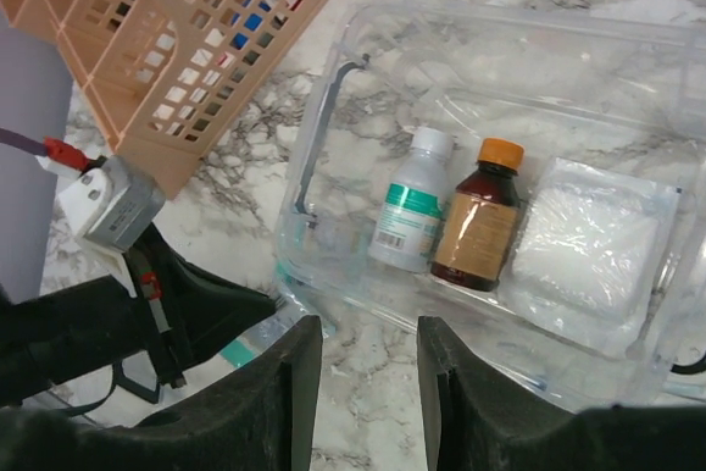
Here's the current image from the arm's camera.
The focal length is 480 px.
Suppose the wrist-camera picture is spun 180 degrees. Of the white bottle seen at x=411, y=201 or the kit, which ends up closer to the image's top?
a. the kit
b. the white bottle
b. the white bottle
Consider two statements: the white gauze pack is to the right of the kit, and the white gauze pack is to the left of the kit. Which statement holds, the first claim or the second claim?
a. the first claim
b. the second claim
a. the first claim
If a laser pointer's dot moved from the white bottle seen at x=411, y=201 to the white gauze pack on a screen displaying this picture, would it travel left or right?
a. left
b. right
b. right
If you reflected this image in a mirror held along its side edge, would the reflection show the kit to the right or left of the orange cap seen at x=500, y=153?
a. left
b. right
b. right
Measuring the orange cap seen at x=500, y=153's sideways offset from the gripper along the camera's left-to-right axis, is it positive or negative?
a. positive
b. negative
a. positive
